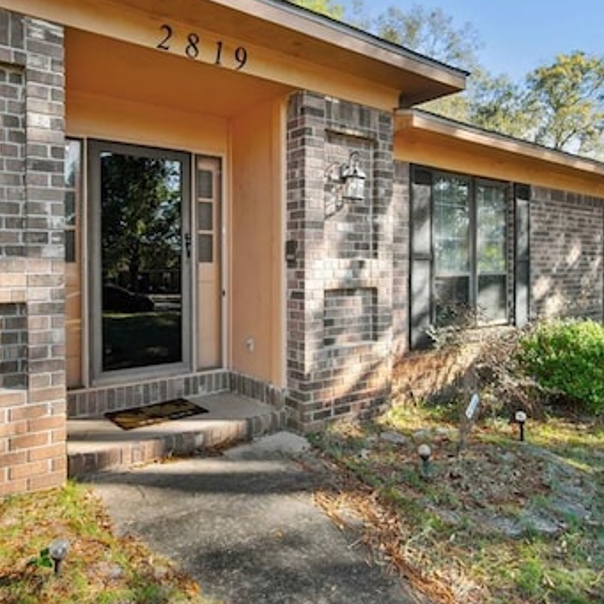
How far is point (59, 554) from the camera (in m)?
2.006
